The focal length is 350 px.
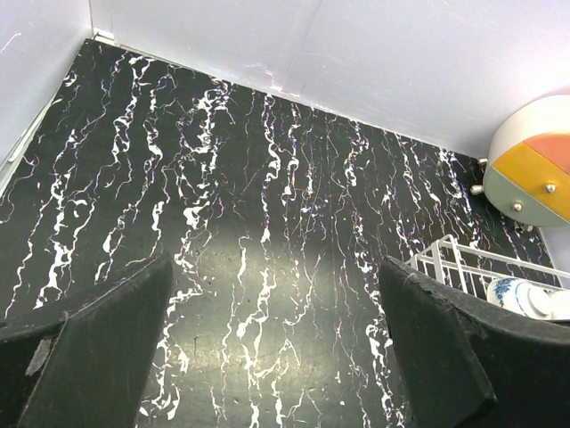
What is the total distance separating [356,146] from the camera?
0.785 m

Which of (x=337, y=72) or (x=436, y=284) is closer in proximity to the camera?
(x=436, y=284)

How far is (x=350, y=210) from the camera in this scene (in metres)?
0.682

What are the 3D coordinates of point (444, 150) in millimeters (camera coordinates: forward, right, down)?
(902, 433, -172)

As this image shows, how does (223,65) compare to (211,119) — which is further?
(223,65)

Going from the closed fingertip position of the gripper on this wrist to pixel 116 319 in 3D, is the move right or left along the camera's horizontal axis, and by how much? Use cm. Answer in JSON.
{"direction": "left", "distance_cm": 4.5}

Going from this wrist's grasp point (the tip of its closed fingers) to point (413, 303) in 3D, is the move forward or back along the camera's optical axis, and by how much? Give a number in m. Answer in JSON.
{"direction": "back", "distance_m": 0.042}

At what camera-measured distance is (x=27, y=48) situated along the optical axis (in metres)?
0.506

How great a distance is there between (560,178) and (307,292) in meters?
0.585

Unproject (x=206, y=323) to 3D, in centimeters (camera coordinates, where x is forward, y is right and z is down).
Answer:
(48.4, -10.0, 14.8)

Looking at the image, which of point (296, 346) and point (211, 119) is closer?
point (296, 346)

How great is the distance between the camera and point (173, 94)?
0.672 meters

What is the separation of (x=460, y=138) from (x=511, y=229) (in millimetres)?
254

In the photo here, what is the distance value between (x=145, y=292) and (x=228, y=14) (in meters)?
0.670

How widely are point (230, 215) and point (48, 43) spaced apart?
0.402 metres

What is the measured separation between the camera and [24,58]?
19.91 inches

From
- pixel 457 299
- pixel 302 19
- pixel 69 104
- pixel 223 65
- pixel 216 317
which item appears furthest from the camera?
pixel 223 65

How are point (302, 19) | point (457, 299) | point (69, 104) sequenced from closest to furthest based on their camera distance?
point (457, 299) → point (69, 104) → point (302, 19)

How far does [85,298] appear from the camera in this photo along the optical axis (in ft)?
0.313

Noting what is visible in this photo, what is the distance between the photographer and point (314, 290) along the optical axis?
569mm

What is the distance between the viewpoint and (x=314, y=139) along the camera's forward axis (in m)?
0.747

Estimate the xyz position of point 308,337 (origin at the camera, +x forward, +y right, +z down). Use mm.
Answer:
(525, 45, 182)

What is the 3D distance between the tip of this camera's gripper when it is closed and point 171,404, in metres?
0.368

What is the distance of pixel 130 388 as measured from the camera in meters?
0.109

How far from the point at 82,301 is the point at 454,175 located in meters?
0.920

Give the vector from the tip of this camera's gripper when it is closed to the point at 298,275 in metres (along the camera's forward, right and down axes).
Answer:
(0.422, 0.035, 0.078)

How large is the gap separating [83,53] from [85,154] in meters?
0.237
